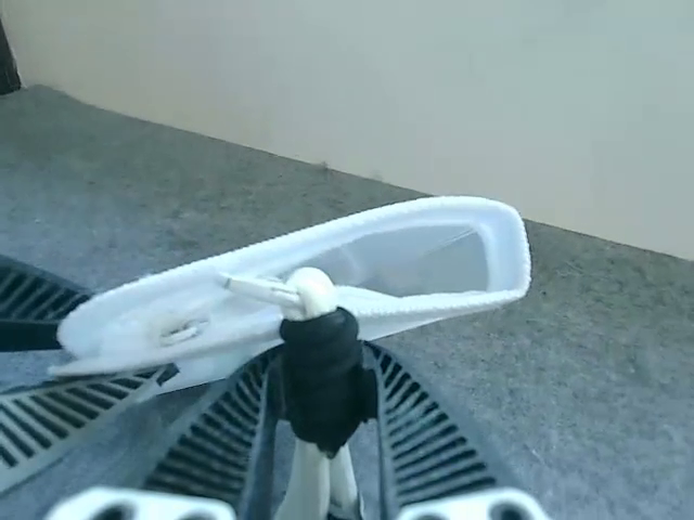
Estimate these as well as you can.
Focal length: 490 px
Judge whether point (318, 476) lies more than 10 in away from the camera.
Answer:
no
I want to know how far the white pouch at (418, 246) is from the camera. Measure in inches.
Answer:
5.9 in
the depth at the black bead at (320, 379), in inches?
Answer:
4.4 in
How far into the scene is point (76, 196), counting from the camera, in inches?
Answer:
18.7 in
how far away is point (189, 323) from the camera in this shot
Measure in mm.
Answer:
126 mm
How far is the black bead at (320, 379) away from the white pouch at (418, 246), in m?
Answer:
0.057 m
